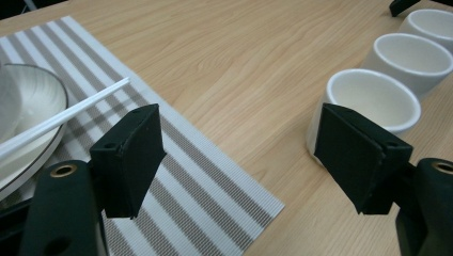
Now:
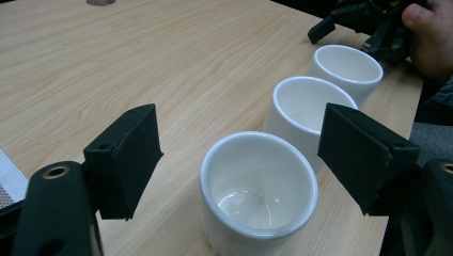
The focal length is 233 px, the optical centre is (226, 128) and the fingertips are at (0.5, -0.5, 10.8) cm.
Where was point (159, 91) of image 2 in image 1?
[256, 52]
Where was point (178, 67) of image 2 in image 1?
[269, 34]
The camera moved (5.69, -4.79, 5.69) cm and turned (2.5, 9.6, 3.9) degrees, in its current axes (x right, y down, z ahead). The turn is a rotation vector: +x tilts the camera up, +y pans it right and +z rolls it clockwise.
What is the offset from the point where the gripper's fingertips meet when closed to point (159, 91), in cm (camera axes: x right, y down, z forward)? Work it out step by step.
In image 1: (256, 52)
Lens distortion: small
Corrected for the turn = (256, 52) rotated by (-2.5, -9.6, -3.9) degrees = (212, 63)
Disparity in x = 212 - 159 = 53 px
Pixels from centre = 212 - 226 = -14 px
Depth = (focal length · move right - pixels from centre · move ahead) / disparity = (233 · 5.69 - (-14) · 5.69) / 53 = (1325.77 - (-79.66)) / 53 = 1405.43 / 53 = 26.5 cm
Right of the camera = (x - centre x) · depth / focal length = (159 - 226) · 26.5 / 233 = -7.6 cm
Down from the camera = (y - centre y) · depth / focal length = (91 - 128) · 26.5 / 233 = -4.2 cm
From the fingertips = (right, down, depth) - fingertips = (-7.6, -4.2, 26.5) - (0.5, -0.5, 10.8) = (-8.1, -3.7, 15.7) cm
If I closed now, would that point be between the fingertips? no
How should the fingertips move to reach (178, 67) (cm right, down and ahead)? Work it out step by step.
In image 1: (269, 34)
Lens distortion: small
Corrected for the turn = (269, 34) rotated by (-2.5, -9.6, -3.9) degrees = (223, 46)
Disparity in x = 223 - 178 = 45 px
Pixels from centre = 223 - 226 = -3 px
Depth = (focal length · move right - pixels from centre · move ahead) / disparity = (233 · 5.69 - (-3) · 5.69) / 45 = (1325.77 - (-17.07)) / 45 = 1342.84 / 45 = 29.8 cm
Right of the camera = (x - centre x) · depth / focal length = (178 - 226) · 29.8 / 233 = -6.1 cm
Down from the camera = (y - centre y) · depth / focal length = (67 - 128) · 29.8 / 233 = -7.8 cm
From the fingertips = (right, down, depth) - fingertips = (-6.1, -7.8, 29.8) - (0.5, -0.5, 10.8) = (-6.6, -7.3, 19.0) cm
If I closed now, would that point be between the fingertips? no
